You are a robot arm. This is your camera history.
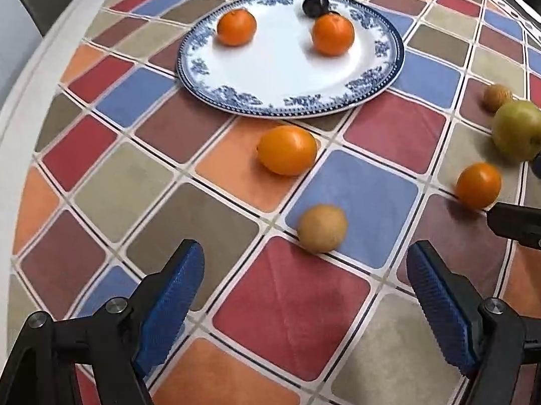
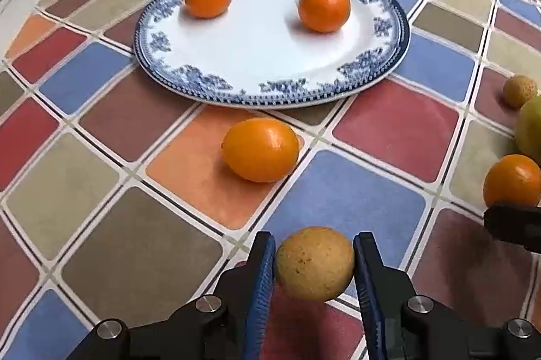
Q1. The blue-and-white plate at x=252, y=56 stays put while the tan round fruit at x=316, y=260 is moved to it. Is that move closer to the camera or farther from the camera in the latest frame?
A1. farther

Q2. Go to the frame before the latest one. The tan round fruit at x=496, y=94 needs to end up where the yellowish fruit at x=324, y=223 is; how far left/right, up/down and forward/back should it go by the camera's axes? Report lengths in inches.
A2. left: 6.3, then down: 3.7, then back: 2.6

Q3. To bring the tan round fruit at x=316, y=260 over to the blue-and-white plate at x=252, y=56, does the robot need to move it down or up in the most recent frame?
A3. up

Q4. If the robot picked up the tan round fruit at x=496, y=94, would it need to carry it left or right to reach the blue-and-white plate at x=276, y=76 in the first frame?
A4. left

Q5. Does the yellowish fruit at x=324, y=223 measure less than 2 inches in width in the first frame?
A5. Yes.

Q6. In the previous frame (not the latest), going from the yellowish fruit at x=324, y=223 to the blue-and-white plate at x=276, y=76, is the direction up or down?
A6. up

